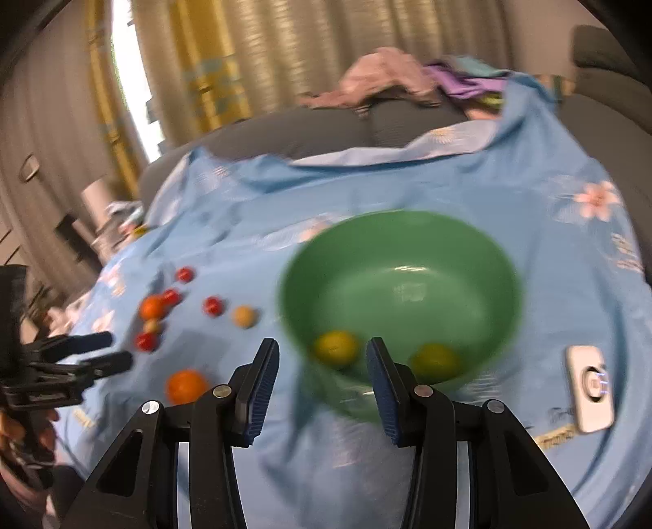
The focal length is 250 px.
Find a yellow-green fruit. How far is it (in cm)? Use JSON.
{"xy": [336, 348], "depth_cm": 20.7}
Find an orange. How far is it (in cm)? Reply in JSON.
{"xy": [186, 384], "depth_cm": 19.7}
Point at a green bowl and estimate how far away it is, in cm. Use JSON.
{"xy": [413, 280], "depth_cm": 27.3}
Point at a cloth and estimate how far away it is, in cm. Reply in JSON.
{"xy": [318, 469], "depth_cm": 15.3}
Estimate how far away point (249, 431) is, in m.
0.066
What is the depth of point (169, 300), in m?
0.339
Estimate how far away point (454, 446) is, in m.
0.050
